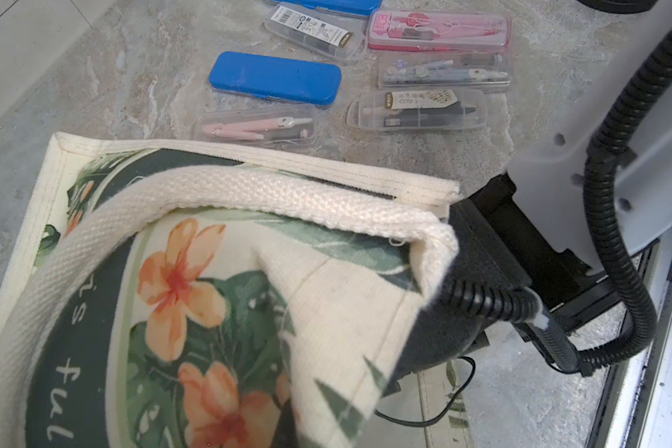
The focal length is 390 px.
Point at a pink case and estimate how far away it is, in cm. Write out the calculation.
Position in the image: (436, 31)
Endpoints: (368, 29), (510, 35)
Span in pixels = √((510 − 368)² + (35 − 29)²) = 142 px
Physical span ≈ 15.9 cm
Distance = focal length × physical span ÷ span in pixels = 390 × 15.9 ÷ 142 = 43.7 cm
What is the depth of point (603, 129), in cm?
13.6
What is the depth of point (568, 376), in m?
0.30
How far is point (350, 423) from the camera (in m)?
0.07
